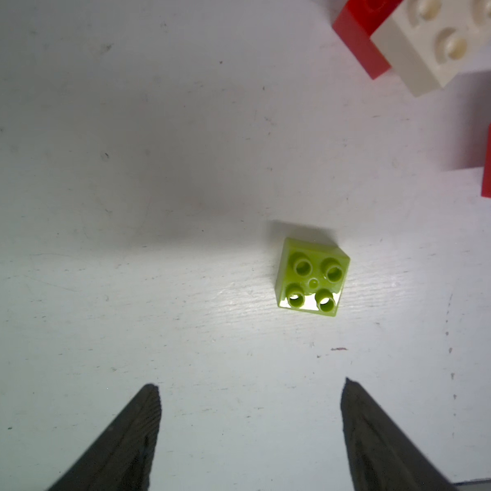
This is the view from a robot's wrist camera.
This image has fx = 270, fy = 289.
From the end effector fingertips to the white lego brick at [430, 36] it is 13.6 cm.
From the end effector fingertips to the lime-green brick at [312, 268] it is 6.4 cm.
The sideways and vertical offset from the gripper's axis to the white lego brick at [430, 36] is 6.4 cm to the right and 10.5 cm up.
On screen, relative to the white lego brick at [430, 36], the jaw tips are lower.
